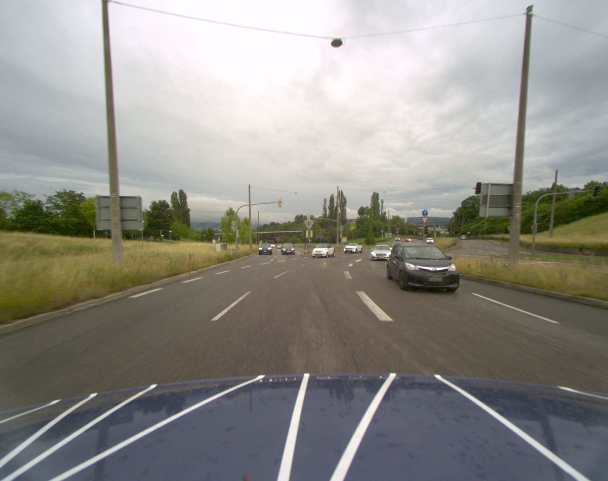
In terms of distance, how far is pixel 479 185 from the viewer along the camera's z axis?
21.7 m

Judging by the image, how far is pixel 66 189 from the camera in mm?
57969

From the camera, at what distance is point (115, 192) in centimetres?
1117

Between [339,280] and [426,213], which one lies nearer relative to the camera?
[339,280]

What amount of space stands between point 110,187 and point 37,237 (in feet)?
80.7

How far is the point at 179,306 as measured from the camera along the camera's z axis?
7041 mm

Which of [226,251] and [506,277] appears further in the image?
[226,251]

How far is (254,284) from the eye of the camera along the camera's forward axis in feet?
33.9

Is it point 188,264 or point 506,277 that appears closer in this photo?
point 506,277

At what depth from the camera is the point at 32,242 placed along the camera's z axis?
21.7 meters

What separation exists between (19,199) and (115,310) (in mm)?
22000

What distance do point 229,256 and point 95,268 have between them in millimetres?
12606

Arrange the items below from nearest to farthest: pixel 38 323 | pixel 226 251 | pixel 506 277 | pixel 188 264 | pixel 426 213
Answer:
pixel 38 323, pixel 506 277, pixel 188 264, pixel 426 213, pixel 226 251

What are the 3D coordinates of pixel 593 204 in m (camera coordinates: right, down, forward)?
(53.40, -6.64, 46.52)

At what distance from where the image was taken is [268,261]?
23.0 metres

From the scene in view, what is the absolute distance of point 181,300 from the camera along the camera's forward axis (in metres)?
7.86

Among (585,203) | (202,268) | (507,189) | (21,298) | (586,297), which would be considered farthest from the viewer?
(585,203)

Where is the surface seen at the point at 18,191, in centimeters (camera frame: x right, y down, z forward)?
(-2177, -370, 1982)

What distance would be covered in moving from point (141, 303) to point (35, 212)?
67645mm

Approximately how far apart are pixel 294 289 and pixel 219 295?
252 centimetres

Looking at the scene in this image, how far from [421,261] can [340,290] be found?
2.99 meters

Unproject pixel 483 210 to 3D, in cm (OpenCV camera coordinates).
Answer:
(834, -138, 1174)

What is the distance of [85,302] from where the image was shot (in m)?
6.95
